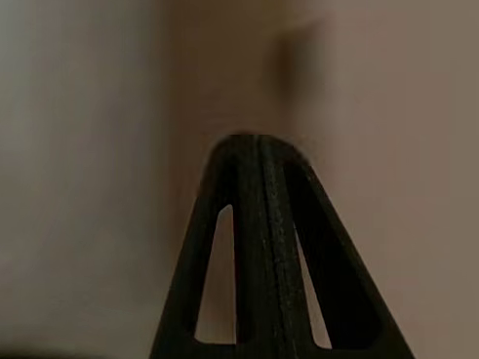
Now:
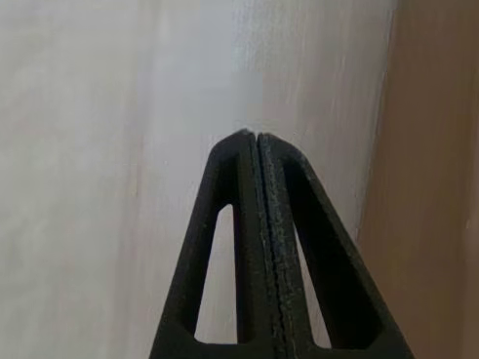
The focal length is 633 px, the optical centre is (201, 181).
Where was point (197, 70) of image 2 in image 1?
out of view
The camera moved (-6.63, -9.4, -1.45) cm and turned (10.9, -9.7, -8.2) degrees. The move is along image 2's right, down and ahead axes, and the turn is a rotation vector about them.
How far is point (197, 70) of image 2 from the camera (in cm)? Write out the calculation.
Match in image 1: out of view, so can't triangulate
Depth ≈ 28.7 cm
